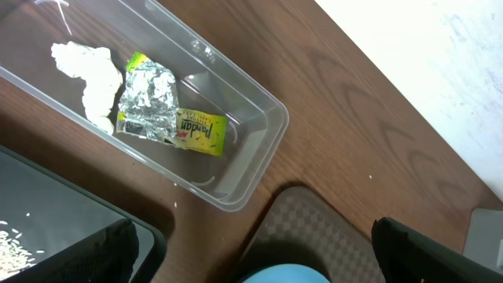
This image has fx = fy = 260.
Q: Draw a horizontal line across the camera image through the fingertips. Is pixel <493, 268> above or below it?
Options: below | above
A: below
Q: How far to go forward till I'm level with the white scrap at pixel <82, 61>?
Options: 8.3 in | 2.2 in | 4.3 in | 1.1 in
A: 8.3 in
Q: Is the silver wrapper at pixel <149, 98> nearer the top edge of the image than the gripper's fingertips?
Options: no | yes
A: yes
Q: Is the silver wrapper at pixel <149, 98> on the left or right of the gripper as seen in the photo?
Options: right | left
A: left
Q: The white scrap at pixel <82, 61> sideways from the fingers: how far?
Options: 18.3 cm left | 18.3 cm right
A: 18.3 cm left
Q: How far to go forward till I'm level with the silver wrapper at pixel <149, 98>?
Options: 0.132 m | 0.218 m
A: 0.218 m
